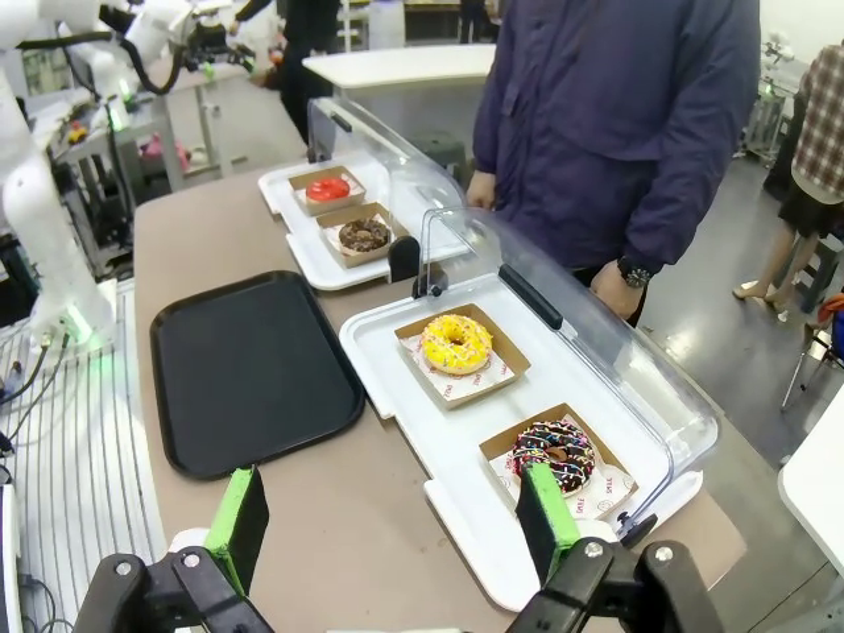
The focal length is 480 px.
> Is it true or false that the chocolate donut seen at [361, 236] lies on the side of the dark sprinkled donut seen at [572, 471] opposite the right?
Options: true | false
true
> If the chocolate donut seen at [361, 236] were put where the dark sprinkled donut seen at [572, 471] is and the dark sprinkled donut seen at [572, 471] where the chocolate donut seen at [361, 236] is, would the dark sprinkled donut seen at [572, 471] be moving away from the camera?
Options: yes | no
yes
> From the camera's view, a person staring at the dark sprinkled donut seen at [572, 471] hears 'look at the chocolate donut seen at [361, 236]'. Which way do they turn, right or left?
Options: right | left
left
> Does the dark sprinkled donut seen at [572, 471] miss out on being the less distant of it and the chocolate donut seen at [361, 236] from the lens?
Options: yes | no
no
